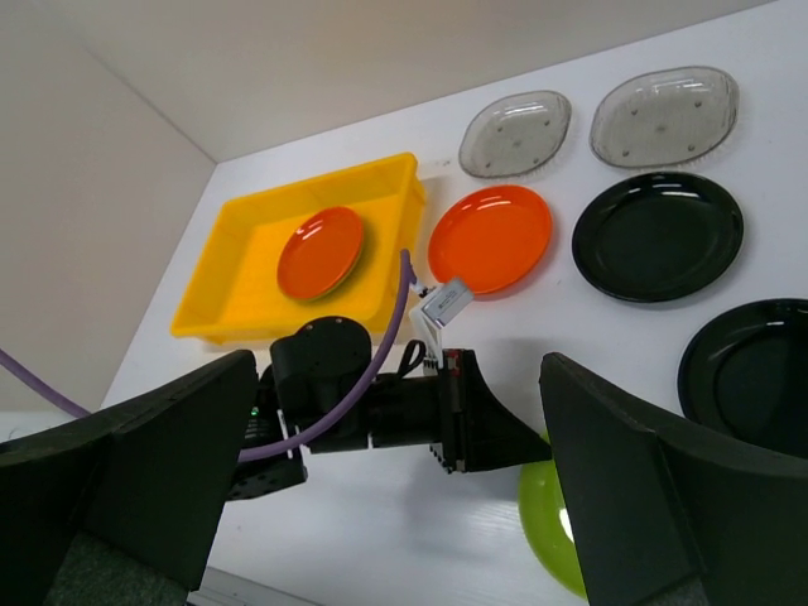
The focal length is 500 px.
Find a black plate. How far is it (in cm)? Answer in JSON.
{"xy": [660, 234], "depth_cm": 48.1}
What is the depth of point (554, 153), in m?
0.59
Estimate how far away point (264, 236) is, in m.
0.81
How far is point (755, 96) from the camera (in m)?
0.51
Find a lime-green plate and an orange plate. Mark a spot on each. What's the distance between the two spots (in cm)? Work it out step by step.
Lime-green plate: at (543, 510), depth ~ 41.4 cm
Orange plate: at (489, 240), depth ~ 58.1 cm
Difference across the image ~ 24.8 cm
Depth difference = 58.1 - 41.4 = 16.7 cm
Total distance = sqrt(difference across the image**2 + depth difference**2) = sqrt(24.8**2 + 16.7**2) = 29.9 cm
